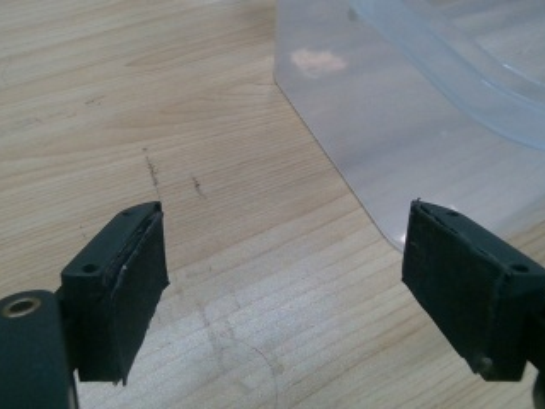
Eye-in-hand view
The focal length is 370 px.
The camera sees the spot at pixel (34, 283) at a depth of 168 millimetres.
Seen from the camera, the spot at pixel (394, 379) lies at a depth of 158 millimetres.
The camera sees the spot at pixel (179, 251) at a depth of 183 millimetres.
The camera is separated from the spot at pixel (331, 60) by 190 millimetres.
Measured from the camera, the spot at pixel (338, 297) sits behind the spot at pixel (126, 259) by 100 millimetres.
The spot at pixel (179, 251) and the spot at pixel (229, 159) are 63 millimetres apart.
